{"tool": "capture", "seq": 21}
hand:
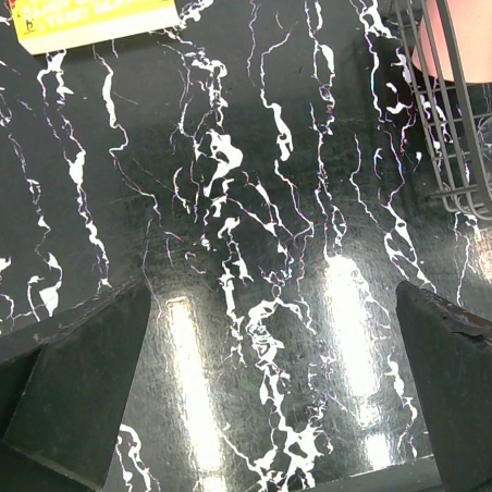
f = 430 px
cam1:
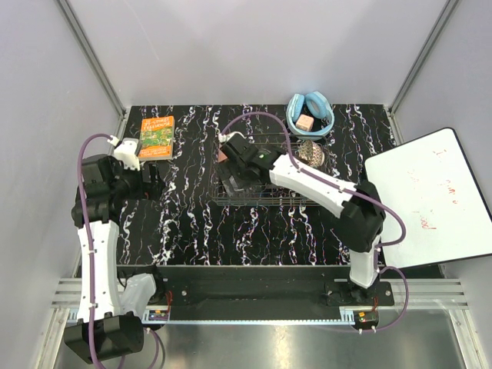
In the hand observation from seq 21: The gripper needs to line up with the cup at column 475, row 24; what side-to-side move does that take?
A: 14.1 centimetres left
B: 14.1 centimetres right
B
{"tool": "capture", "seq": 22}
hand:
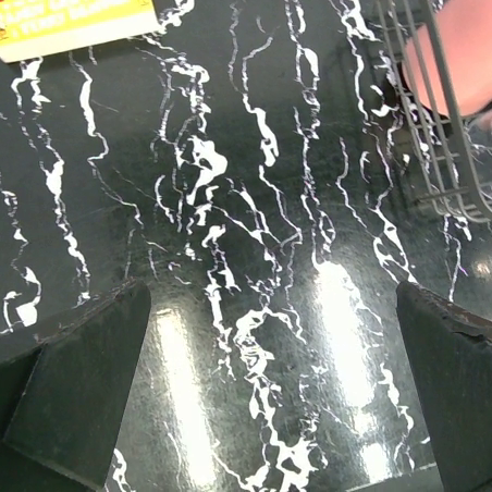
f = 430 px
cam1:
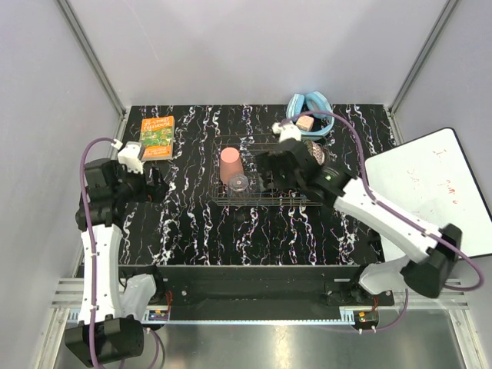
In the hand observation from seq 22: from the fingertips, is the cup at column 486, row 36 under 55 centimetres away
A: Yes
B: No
A
